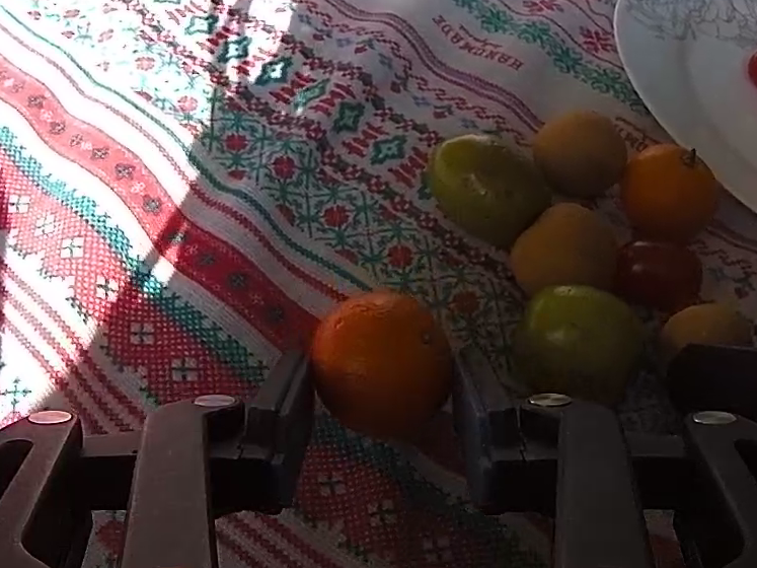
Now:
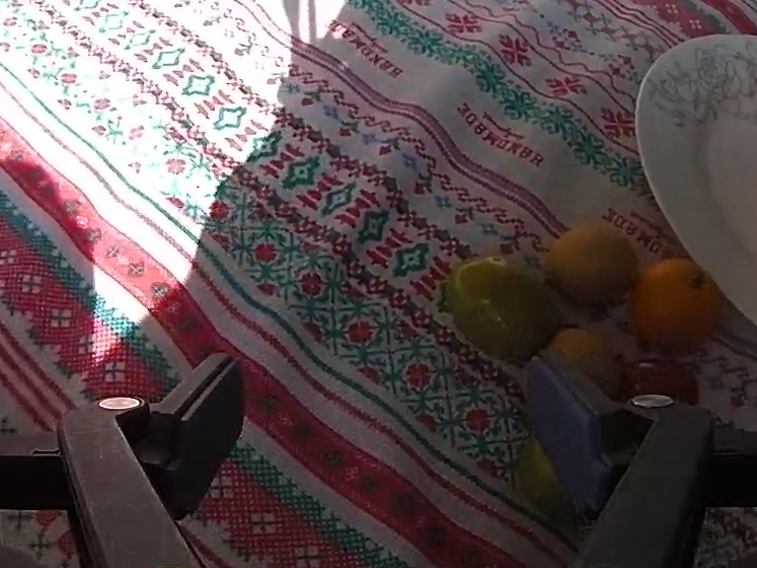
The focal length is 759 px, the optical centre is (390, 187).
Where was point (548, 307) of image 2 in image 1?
[536, 185]
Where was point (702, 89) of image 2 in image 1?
[680, 11]
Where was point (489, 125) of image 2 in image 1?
[466, 36]
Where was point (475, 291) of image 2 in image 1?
[458, 167]
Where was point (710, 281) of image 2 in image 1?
[704, 164]
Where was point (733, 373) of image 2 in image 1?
[735, 265]
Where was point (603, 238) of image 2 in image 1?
[589, 130]
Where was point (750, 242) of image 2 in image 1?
[740, 146]
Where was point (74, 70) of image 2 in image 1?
out of view
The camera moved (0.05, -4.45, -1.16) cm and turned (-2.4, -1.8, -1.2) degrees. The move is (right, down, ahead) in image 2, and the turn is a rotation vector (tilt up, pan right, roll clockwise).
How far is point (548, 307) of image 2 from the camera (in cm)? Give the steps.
In image 1: (536, 185)
Lens distortion: small
With the camera's turn undone = (536, 185) rotated by (2.4, 1.8, 1.2) degrees = (561, 156)
Parallax in y = 156 - 307 = -151 px
Pixels from centre = 156 - 187 = -31 px
Depth = (focal length · move down - pixels from centre · move ahead) / parallax = (759 · (-4.45) - (-31) · (-1.16)) / (-151) = (-3377.55 - 35.96) / (-151) = -3413.51 / (-151) = 22.6 cm
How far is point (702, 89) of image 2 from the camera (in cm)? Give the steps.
In image 1: (680, 11)
Lens distortion: too large to triangulate
Estimated depth ≈ 31.4 cm
